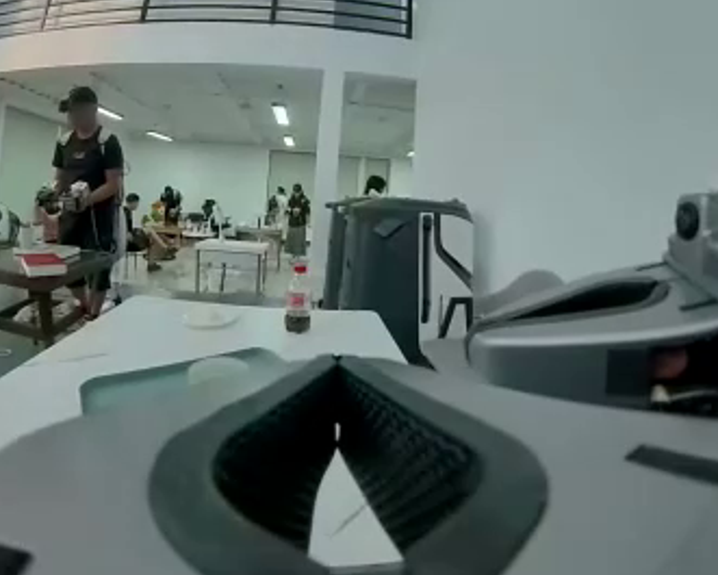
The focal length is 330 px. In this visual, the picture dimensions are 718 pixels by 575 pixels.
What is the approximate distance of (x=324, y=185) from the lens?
9.838 feet

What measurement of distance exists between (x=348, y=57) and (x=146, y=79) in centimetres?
260.2

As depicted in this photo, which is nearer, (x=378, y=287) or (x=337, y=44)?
(x=378, y=287)

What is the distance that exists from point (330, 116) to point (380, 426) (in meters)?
3.207

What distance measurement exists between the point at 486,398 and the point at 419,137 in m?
3.103

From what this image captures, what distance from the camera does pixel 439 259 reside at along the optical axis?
1654 millimetres

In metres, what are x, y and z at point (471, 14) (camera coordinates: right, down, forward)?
(0.839, -1.820, 1.696)

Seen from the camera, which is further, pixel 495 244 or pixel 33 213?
pixel 33 213

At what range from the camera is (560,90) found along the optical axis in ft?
3.752

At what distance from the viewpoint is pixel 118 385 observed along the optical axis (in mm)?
463

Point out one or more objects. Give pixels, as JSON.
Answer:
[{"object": "cup", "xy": [220, 369]}]

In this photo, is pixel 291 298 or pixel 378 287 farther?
pixel 378 287

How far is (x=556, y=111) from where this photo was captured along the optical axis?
119.9 centimetres

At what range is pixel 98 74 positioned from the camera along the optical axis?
266.7cm

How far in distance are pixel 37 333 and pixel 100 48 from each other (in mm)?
3198

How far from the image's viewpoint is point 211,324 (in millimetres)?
739

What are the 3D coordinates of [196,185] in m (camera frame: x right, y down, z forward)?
(-3.188, -1.880, 5.708)

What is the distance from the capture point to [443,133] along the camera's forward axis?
2306 mm
